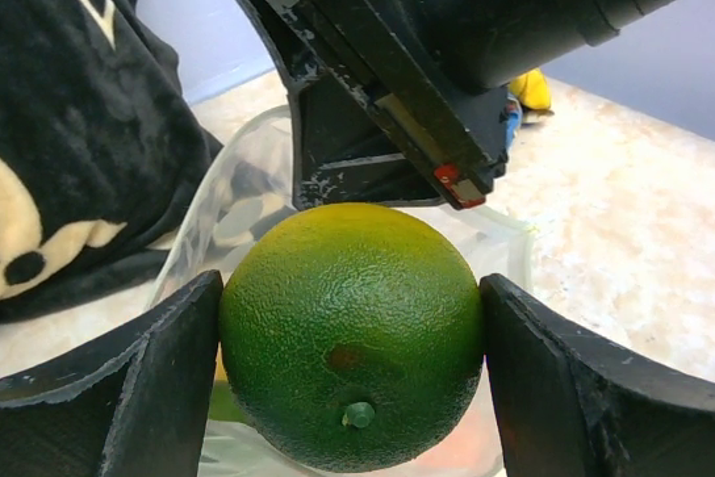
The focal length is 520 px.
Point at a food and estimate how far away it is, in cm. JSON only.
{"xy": [351, 331], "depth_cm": 11.2}
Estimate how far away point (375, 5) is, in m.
0.117
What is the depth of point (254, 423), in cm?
12.6
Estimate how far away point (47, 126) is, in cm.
35.8
